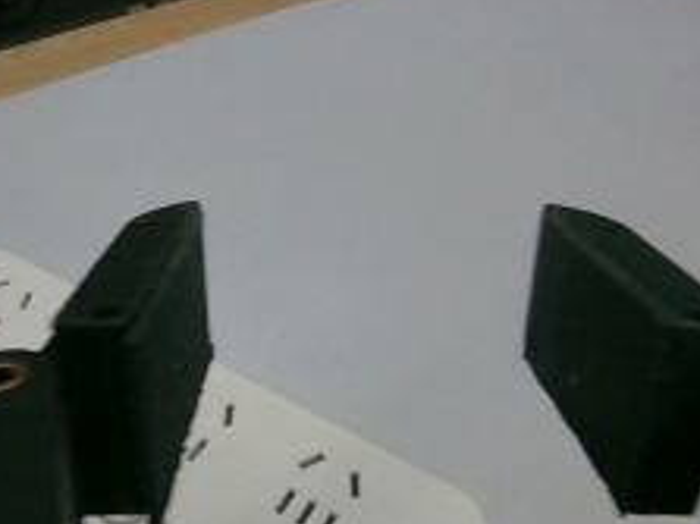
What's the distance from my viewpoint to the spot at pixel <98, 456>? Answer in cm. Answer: Approx. 7.9 cm
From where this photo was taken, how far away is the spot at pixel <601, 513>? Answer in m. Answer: Approx. 0.217 m
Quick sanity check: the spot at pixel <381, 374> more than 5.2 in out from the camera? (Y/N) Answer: Y
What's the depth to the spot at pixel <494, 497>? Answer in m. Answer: Approx. 0.219 m
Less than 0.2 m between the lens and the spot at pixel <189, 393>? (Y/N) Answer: Y
